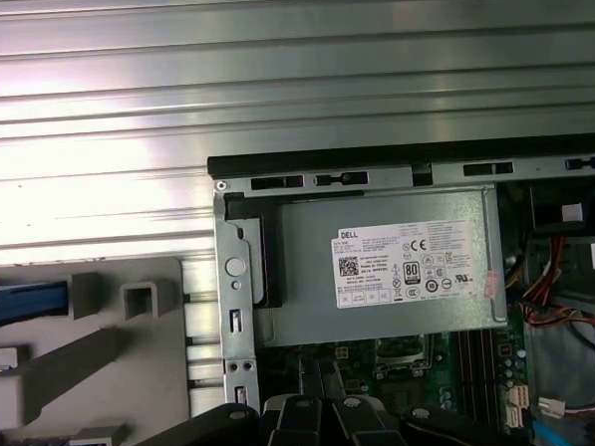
Tell me the distance from the viewpoint to the grey fixture at (129, 364). In cm, please.
=> 35.7 cm
Which one is closer to the lens, the point at (288, 249) or the point at (90, 68), in this image?
=> the point at (288, 249)
Please report the distance between the lens and the point at (345, 415). In cm, please.
=> 10.6 cm
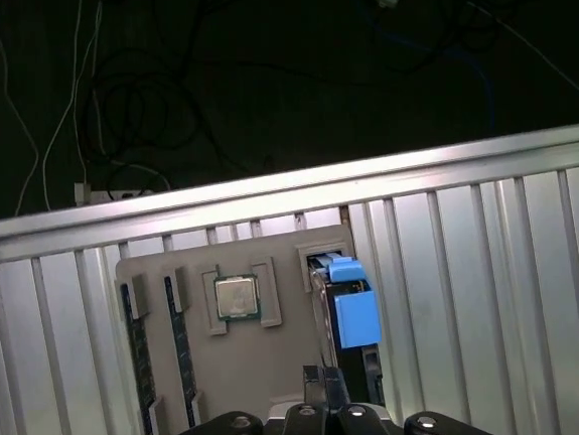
Tell me the distance from the viewpoint to the table at (482, 286). In cm, please.
=> 35.1 cm
Which one is closer to the lens, the tray at (276, 360) or the disk at (356, 318), in this image?
=> the disk
Please report the distance between the lens and the point at (41, 152). In cm, please.
=> 121.6 cm
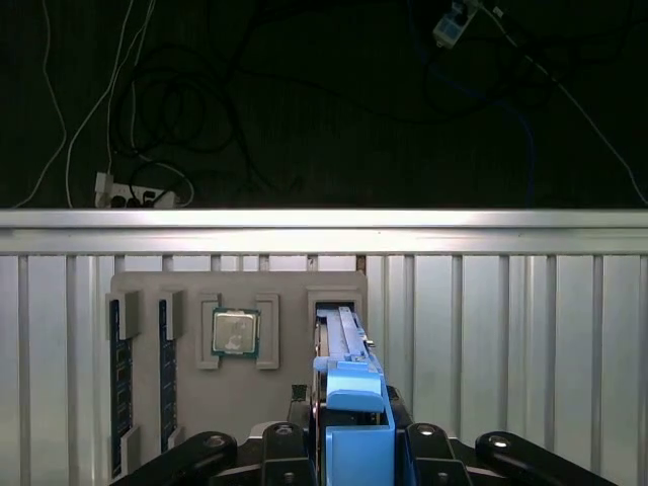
Tell me the distance from the viewpoint to the grey holder at (234, 289). In cm, please.
=> 32.1 cm
Which one is closer to the lens, the point at (156, 25) or the disk at (343, 345), in this image?
=> the disk at (343, 345)
Please report the distance between the lens and the point at (123, 284). In cm, please.
=> 32.1 cm
